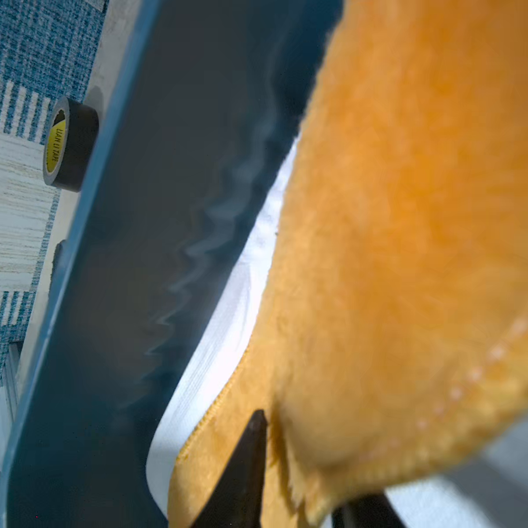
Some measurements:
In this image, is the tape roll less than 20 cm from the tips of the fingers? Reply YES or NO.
NO.

